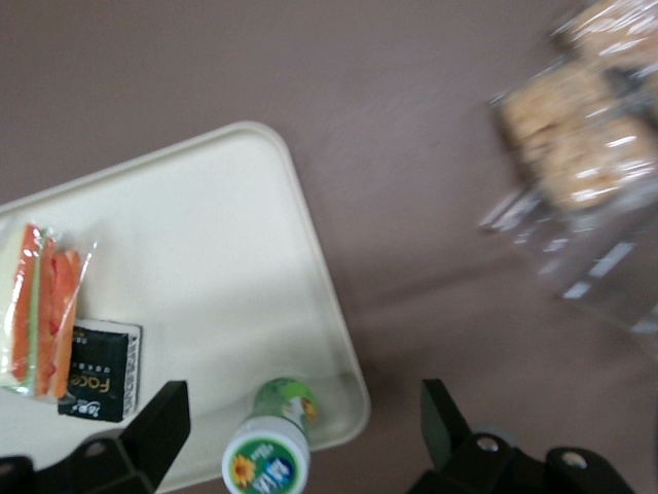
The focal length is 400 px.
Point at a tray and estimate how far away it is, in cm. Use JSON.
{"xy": [206, 237], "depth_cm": 32.1}
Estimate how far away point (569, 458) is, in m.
0.089
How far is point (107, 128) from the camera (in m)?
0.318
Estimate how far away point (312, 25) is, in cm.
30.4
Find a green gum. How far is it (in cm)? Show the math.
Location: (269, 453)
Endpoints: (237, 433), (307, 440)
Size in the image = √((307 - 237)² + (440 - 433)²) = 70 px
Physical size ≈ 4.6 cm
Depth = focal length × physical size / size in the image = 400 × 4.6 / 70 = 26.3 cm
